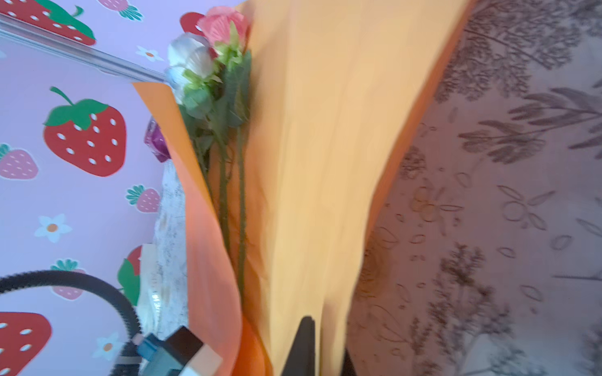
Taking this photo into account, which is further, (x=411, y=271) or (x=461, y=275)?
(x=411, y=271)

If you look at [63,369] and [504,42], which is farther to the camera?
[63,369]

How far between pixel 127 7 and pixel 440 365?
723 mm

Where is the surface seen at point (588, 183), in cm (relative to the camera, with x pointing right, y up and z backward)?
(10.2, 0.1, -9.1)

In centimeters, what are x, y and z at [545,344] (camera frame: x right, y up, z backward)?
(8.9, -5.3, -9.6)

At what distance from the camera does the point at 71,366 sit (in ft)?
2.328

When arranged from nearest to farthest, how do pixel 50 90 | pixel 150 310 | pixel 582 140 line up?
1. pixel 582 140
2. pixel 150 310
3. pixel 50 90

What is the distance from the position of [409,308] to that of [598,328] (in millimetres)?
70

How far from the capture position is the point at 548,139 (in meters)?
0.101

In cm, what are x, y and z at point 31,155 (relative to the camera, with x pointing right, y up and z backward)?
(-62.4, 7.3, -67.4)

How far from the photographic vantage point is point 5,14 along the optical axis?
0.629 m

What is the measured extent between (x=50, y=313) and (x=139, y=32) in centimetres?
64.7

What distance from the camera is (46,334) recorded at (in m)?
0.685

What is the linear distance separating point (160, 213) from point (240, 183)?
1.595ft

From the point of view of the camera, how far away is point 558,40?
0.102 metres

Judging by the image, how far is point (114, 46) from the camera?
0.699 meters

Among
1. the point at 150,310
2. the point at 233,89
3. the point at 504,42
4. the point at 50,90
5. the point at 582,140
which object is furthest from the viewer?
the point at 50,90

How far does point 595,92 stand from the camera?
92 millimetres

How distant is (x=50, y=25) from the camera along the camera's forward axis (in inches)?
25.52

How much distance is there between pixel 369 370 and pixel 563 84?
158 millimetres

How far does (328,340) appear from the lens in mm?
83

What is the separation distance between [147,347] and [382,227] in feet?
0.649

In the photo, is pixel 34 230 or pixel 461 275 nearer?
pixel 461 275
